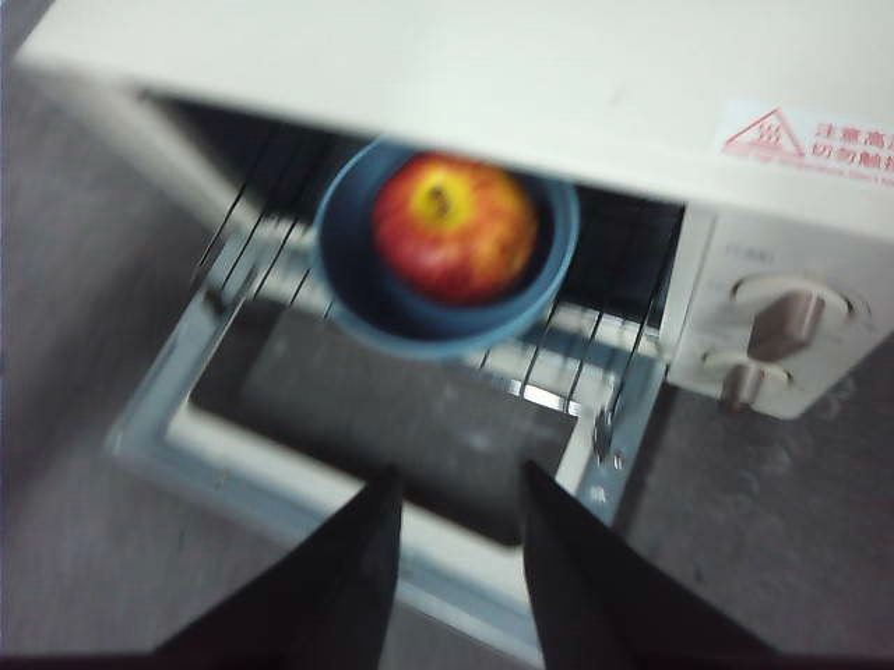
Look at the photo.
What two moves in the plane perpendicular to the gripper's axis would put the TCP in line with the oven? Right: 9.1 centimeters / up: 1.3 centimeters.
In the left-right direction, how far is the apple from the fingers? Left: 0.2 centimeters.
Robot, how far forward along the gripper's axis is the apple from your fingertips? 16.3 centimeters.
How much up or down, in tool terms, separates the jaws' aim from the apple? Up: 1.9 centimeters.
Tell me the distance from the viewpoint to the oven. 21.3 centimeters.
